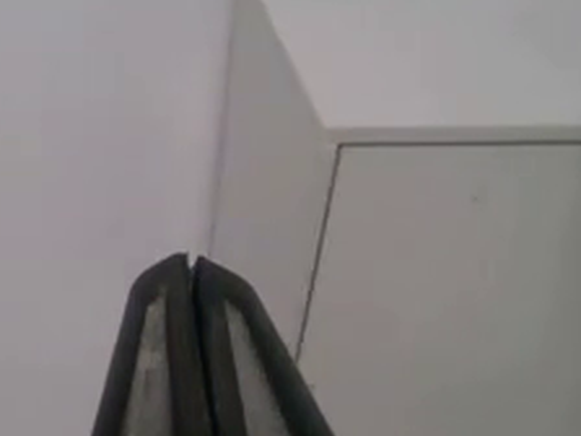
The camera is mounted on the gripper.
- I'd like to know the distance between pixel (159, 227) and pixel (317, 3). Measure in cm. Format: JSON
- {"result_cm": 31.6}
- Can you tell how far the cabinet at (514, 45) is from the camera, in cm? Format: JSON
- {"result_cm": 63.1}
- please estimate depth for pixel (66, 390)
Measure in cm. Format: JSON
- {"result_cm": 99.2}
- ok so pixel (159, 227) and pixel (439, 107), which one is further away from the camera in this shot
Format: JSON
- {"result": "pixel (159, 227)"}
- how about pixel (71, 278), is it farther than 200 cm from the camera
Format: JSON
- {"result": false}
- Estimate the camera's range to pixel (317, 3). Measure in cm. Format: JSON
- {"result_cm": 66.5}
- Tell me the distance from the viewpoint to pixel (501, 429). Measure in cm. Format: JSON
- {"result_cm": 69.8}
